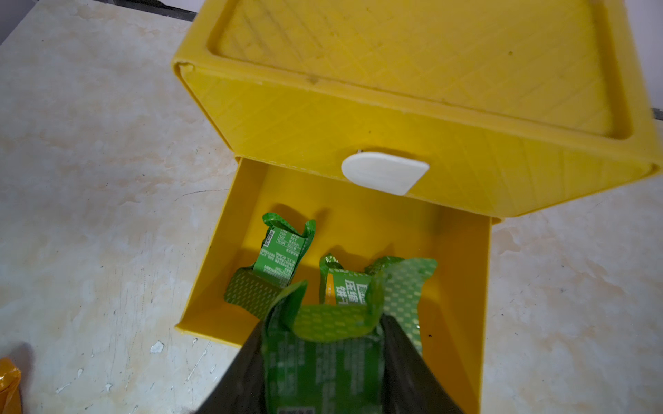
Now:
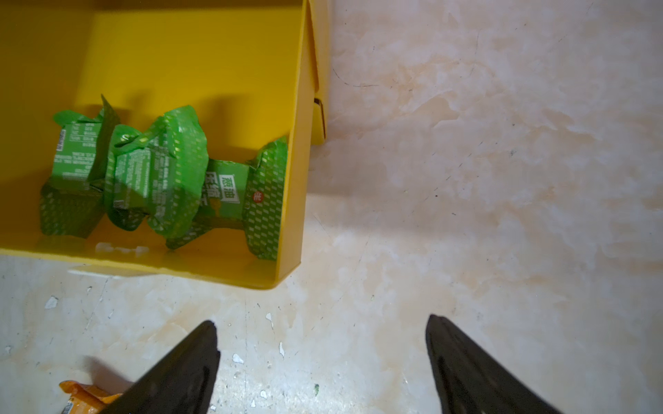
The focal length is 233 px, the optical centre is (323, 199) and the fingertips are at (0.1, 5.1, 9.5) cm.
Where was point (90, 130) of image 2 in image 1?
[295, 241]
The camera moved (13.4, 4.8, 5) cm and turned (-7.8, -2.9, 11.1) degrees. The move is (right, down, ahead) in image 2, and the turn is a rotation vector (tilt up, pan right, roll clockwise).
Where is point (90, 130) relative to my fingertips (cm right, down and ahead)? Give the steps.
In image 1: (295, 241)
Lens distortion: small
Without the rotation = (295, 241) rotated by (7.8, 2.9, -11.1) degrees = (313, 212)
Disparity in x = 313 - 90 = 223 px
Pixels from centre = 313 - 323 = -10 px
Depth = (focal length * move right - pixels from centre * move ahead) / disparity = (233 * 13.4 - (-10) * 5) / 223 = (3122.2 - (-50)) / 223 = 3172.2 / 223 = 14.2 cm
Right of the camera ~ -14.3 cm
Down from the camera ~ -3.9 cm
From the fingertips = (right, down, depth) - fingertips = (-14.3, -3.9, 14.2) - (0.1, 5.1, 9.5) = (-14.4, -9.0, 4.7) cm
If I closed now, would that point be between the fingertips? no
